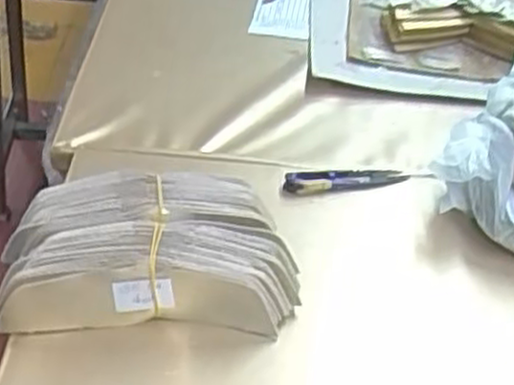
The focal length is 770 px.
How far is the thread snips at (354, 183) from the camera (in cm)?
60.3
